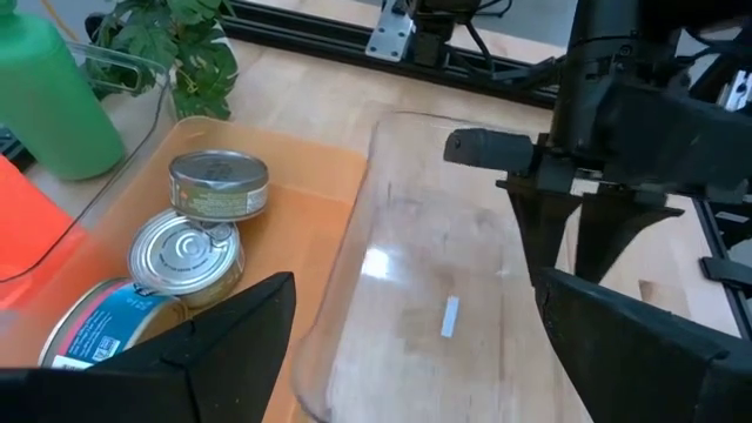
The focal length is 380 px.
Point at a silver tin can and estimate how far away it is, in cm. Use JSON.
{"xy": [186, 260], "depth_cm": 31.1}
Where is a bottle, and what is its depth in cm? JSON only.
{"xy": [53, 115], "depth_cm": 31.4}
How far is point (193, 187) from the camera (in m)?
0.31
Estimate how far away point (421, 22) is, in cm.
50.3
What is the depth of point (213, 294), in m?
0.31
